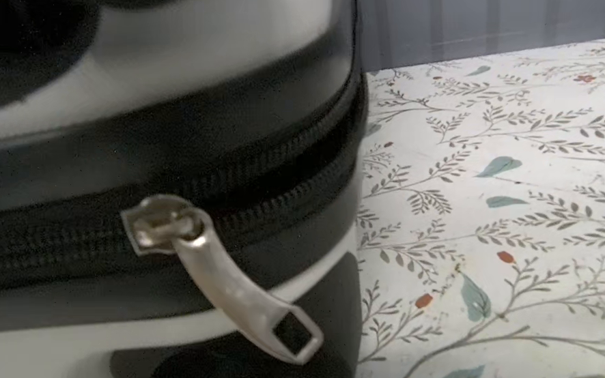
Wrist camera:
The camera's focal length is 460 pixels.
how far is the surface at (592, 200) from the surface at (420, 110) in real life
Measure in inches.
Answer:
6.8 in
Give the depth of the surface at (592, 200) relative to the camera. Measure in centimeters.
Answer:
24.9 cm
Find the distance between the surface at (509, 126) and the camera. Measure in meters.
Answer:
0.339 m
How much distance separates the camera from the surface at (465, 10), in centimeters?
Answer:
49.4 cm
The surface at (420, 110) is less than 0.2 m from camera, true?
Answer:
no
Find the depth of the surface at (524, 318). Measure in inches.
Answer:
7.7 in
